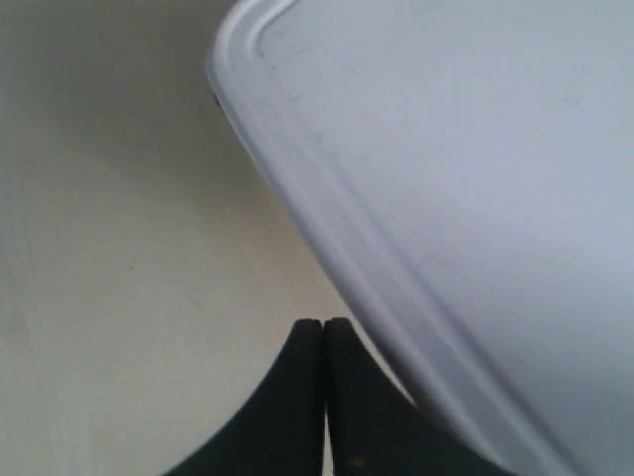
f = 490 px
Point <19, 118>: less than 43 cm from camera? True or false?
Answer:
True.
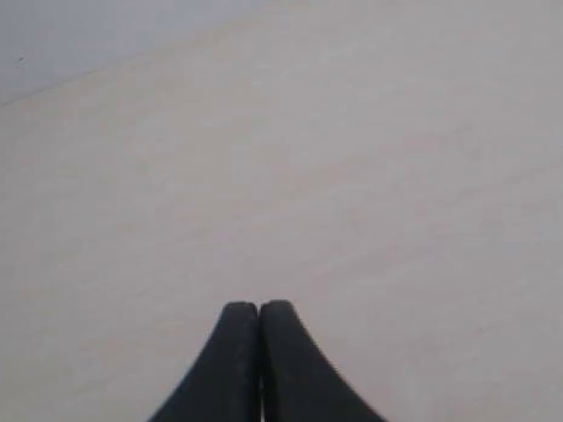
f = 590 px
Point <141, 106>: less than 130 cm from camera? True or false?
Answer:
True.
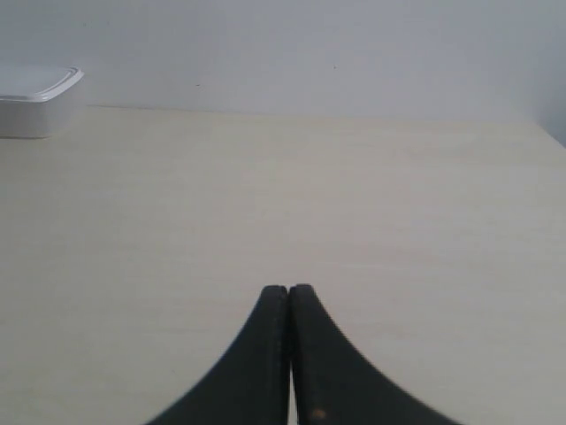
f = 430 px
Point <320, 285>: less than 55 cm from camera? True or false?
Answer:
True.
